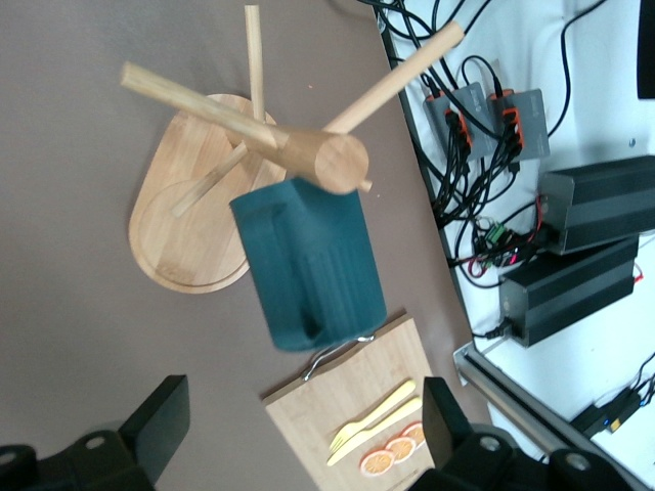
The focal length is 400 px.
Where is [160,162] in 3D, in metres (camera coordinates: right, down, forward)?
(-0.169, -0.087, 0.391)

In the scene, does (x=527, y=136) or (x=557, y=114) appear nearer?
(x=527, y=136)

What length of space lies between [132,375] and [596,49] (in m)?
0.76

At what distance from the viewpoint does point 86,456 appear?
100mm

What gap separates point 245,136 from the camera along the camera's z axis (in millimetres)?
189

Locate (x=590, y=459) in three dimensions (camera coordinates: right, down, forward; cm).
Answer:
(6.2, 5.0, 9.5)

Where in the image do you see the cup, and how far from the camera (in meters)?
(307, 265), 0.214 meters

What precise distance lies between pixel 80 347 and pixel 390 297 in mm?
384

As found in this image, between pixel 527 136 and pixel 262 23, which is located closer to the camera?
pixel 262 23

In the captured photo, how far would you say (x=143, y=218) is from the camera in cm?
40.3

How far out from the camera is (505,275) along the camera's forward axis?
2.098ft

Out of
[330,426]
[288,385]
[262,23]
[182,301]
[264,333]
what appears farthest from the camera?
[330,426]

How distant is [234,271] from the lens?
1.494 ft

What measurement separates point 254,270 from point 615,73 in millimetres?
672

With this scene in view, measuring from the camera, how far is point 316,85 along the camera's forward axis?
434 millimetres

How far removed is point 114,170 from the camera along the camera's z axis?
387mm

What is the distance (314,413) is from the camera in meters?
0.56

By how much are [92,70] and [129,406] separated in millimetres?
370
